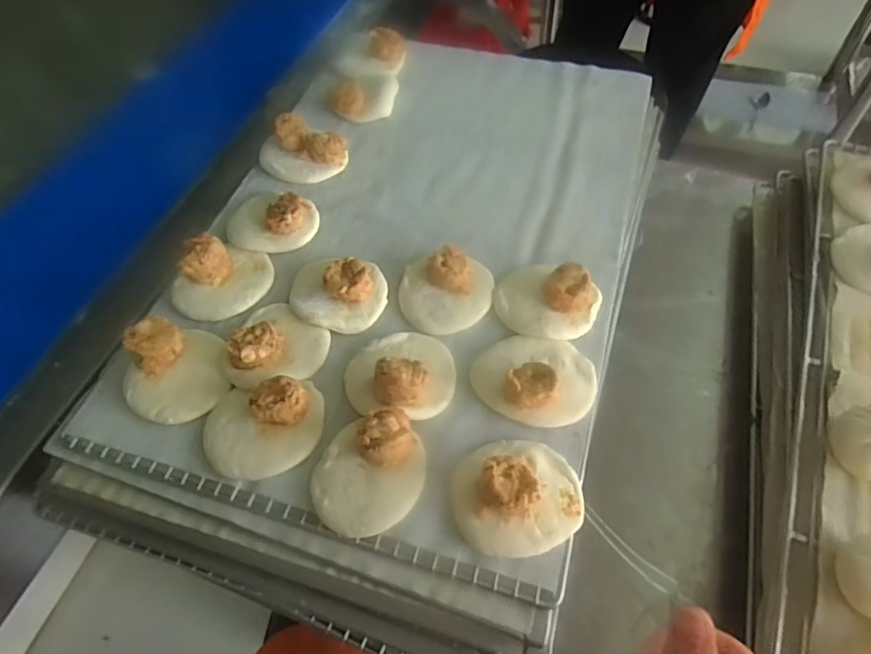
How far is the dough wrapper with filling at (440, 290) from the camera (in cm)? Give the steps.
Opposite edges: (398, 290), (493, 290)
Real span ~ 8.3 cm
Span in pixels = 493 - 398 = 95 px
Focal length ~ 560 px
Depth = focal length * real span / span in pixels = 560 * 8.3 / 95 = 48.9 cm
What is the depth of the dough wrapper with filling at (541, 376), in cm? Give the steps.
Opposite edges: (470, 382), (597, 382)
Real span ~ 9.9 cm
Span in pixels = 597 - 470 = 127 px
Depth = focal length * real span / span in pixels = 560 * 9.9 / 127 = 43.7 cm
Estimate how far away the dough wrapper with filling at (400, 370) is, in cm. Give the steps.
Opposite edges: (344, 376), (456, 376)
Real span ~ 8.9 cm
Span in pixels = 456 - 344 = 112 px
Depth = focal length * real span / span in pixels = 560 * 8.9 / 112 = 44.5 cm
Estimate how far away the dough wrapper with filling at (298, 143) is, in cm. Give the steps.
Opposite edges: (269, 137), (342, 171)
Real span ~ 8.5 cm
Span in pixels = sqrt((342 - 269)**2 + (171 - 137)**2) = 81 px
Depth = focal length * real span / span in pixels = 560 * 8.5 / 81 = 58.8 cm
